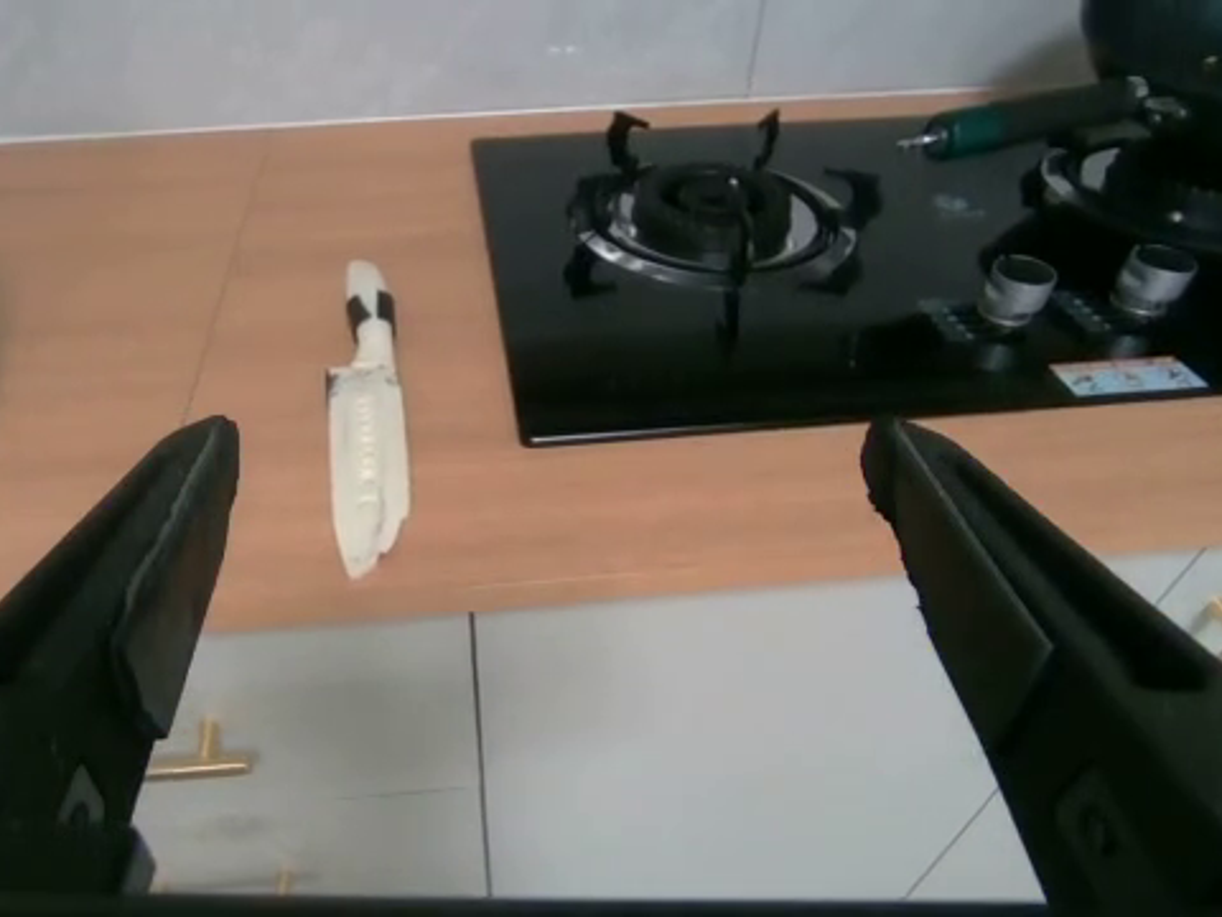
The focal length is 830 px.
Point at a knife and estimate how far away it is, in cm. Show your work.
Position in the image: (365, 459)
Edge pixels: (329, 420), (403, 416)
Apparent span = √((403 - 329)² + (420 - 416)²) = 74 px
Real span ≈ 3.8 cm
Distance = focal length × real span / apparent span = 830 × 3.8 / 74 = 42.6 cm
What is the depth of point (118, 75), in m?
0.76
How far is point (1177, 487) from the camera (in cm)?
41.5
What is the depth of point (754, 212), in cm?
57.9
